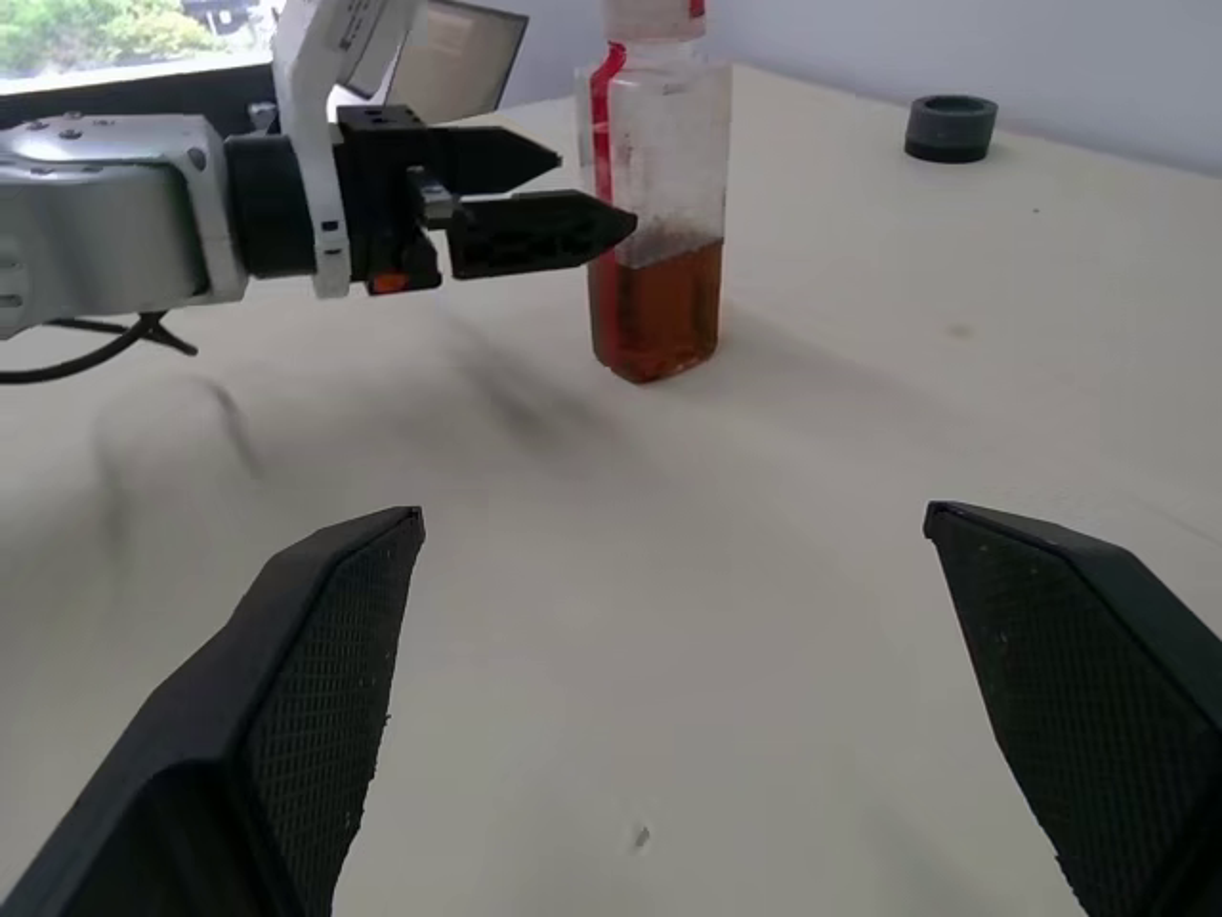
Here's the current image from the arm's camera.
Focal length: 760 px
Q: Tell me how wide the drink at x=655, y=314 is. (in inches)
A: 2.3 inches
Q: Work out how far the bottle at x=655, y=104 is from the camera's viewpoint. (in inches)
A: 11.1 inches
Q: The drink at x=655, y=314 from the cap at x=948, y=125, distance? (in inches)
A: 14.9 inches
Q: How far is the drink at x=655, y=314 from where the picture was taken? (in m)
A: 0.331 meters
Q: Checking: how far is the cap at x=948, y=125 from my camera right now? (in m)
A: 0.561 meters
